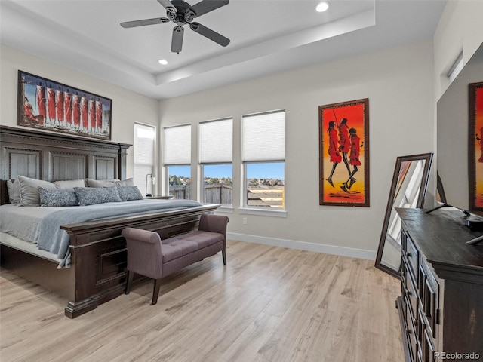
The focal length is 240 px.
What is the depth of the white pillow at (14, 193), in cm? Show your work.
Opposite edges: (12, 179), (16, 205)
Physical size: about 36.1 cm
Size in pixels = sqrt((16 - 12)^2 + (205 - 179)^2) = 26 px
Distance = focal length * physical size / size in pixels = 240 * 36.1 / 26 = 333.2 cm
